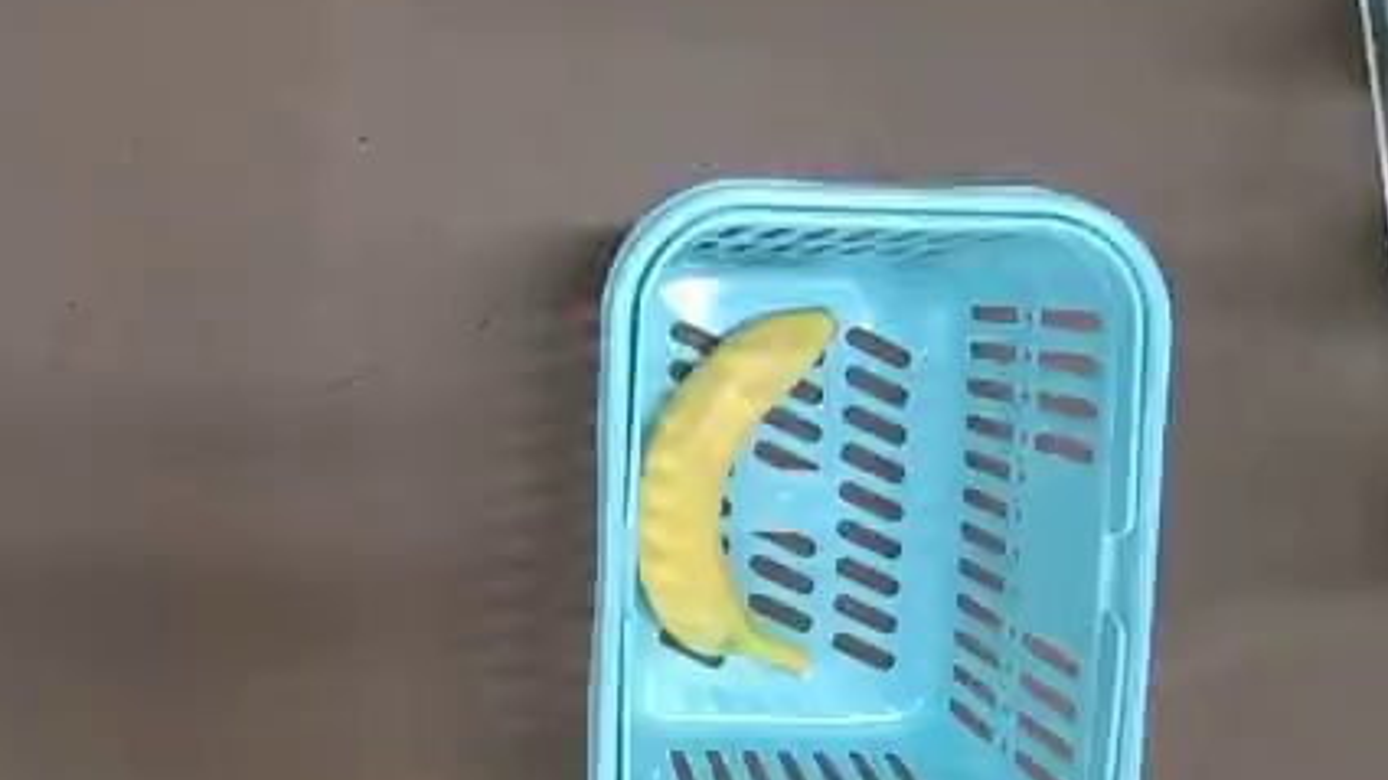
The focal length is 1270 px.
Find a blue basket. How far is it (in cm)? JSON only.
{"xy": [948, 500], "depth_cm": 59.5}
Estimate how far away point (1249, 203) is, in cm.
59.1
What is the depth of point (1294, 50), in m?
0.59
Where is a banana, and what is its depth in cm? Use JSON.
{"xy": [710, 419], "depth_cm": 55.8}
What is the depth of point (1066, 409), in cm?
49.3
